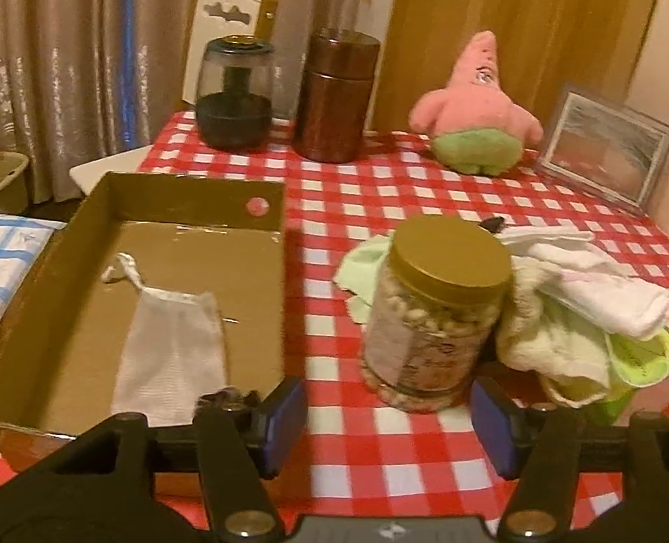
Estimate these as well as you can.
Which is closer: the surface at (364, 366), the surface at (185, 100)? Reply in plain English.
It looks like the surface at (364, 366) is nearer.

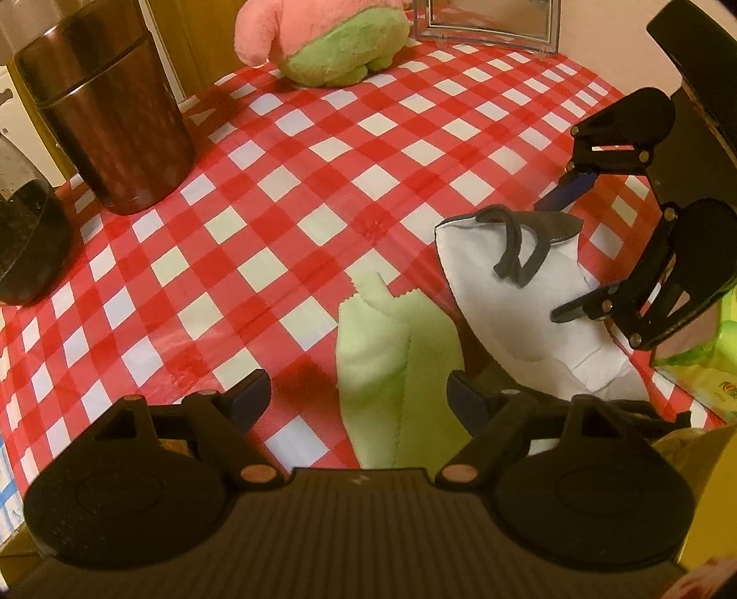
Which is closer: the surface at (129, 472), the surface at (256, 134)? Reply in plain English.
It looks like the surface at (129, 472) is nearer.

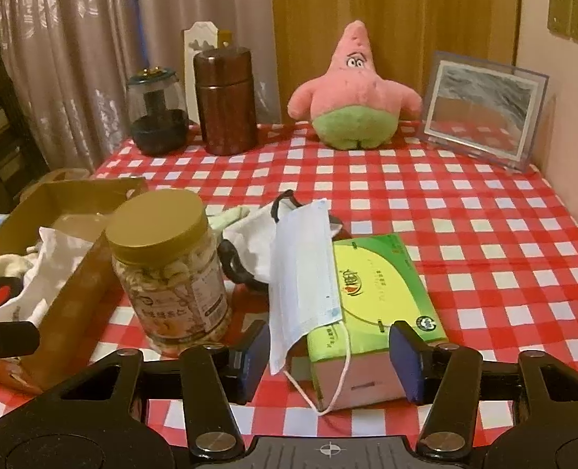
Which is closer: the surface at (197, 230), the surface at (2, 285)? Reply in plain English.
It looks like the surface at (197, 230) is nearer.

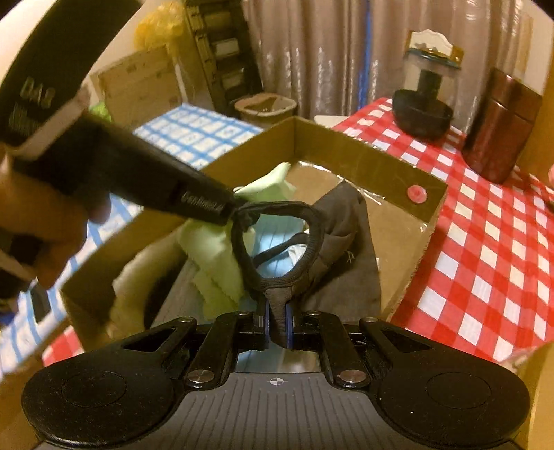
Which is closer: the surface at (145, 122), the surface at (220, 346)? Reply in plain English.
It looks like the surface at (220, 346) is nearer.

